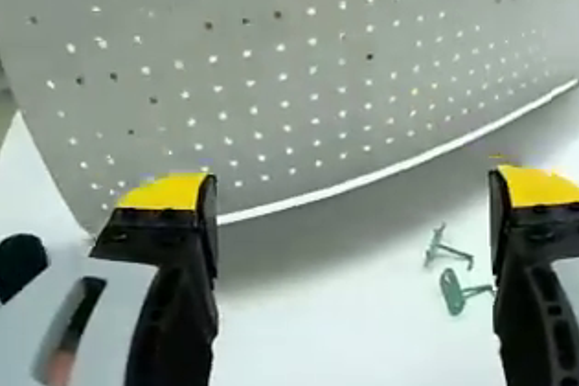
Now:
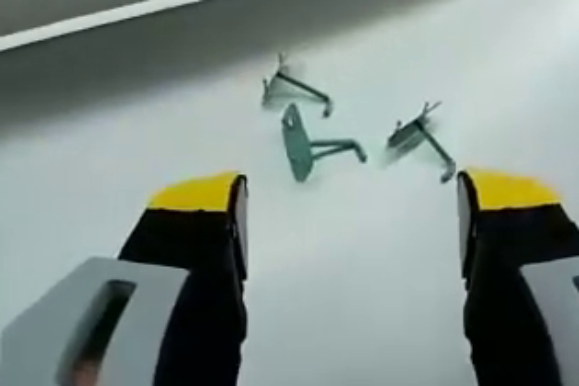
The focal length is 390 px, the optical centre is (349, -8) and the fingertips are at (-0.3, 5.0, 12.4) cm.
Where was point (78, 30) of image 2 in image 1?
[245, 218]
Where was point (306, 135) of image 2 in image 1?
[459, 287]
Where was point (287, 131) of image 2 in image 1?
[445, 286]
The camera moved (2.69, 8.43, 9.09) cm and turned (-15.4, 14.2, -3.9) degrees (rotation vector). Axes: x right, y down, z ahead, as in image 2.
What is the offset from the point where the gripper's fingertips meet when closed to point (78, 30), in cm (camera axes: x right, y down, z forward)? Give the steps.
Same point in image 1: (245, 218)
Lens distortion: too large to triangulate
Estimated depth ~ 24.5 cm
Right of the camera ~ -20.7 cm
Down from the camera ~ 2.9 cm
From the fingertips = (right, down, depth) - fingertips = (-20.7, 2.9, 24.5) - (-0.3, 5.0, 12.4) = (-20.4, -2.1, 12.1) cm
Between the fingers? no
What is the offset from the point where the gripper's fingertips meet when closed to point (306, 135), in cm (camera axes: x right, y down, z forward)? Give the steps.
Same point in image 1: (459, 287)
Lens distortion: too large to triangulate
Estimated depth ~ 20.2 cm
Right of the camera ~ -2.3 cm
Down from the camera ~ 7.8 cm
From the fingertips = (right, down, depth) - fingertips = (-2.3, 7.8, 20.2) - (-0.3, 5.0, 12.4) = (-2.0, 2.8, 7.8) cm
Between the fingers? no
